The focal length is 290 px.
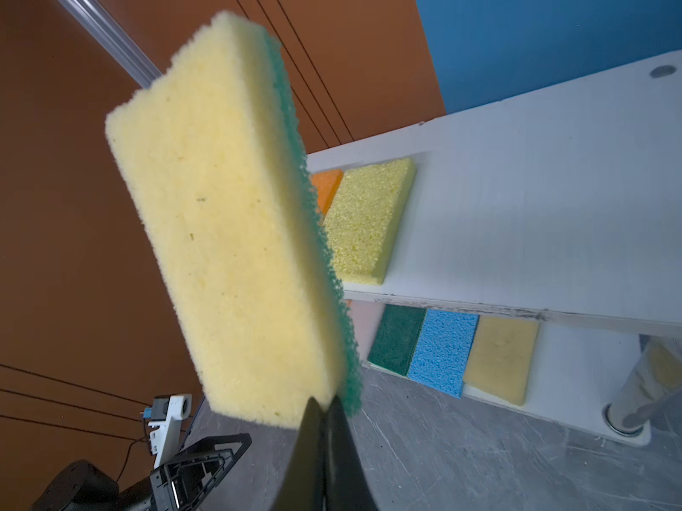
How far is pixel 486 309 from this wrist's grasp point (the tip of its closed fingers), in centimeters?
13.7

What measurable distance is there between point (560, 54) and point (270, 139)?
1.713 feet

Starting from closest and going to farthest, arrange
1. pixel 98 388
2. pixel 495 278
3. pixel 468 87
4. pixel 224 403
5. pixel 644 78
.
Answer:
pixel 224 403 < pixel 495 278 < pixel 644 78 < pixel 468 87 < pixel 98 388

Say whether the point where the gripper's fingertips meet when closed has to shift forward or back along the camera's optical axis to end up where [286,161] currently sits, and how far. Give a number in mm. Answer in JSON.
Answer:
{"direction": "back", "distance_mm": 17}

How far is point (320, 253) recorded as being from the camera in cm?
8.5

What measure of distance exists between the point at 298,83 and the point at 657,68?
52.4cm

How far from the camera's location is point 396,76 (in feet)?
1.657

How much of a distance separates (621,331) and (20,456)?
90.6cm

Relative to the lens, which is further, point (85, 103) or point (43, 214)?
point (85, 103)

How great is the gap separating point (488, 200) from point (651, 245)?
8.9 cm

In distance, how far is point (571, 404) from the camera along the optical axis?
0.361 metres

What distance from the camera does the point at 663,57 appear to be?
0.716 ft

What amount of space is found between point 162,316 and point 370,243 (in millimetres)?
701

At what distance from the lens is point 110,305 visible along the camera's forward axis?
24.74 inches

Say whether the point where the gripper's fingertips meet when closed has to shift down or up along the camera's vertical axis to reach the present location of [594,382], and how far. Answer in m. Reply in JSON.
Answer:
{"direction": "down", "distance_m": 0.091}

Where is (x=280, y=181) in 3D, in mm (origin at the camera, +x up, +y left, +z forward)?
(19, 17, 78)

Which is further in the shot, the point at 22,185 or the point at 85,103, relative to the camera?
the point at 85,103

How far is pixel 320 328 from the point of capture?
85 mm

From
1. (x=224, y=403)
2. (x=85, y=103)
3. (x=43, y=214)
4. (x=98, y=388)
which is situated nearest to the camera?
(x=224, y=403)

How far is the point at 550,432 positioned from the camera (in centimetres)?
40.7

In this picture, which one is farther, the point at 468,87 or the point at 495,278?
the point at 468,87

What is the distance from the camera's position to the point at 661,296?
14.9 cm

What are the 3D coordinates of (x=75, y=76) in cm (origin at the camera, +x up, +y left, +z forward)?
(35.5, 56.1, 56.0)

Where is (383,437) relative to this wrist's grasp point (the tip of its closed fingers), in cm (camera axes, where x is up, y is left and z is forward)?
(-24.0, -7.7, 40.6)

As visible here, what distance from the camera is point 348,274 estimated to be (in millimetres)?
238

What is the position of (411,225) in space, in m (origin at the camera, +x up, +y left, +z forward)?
(0.025, -0.059, 0.252)
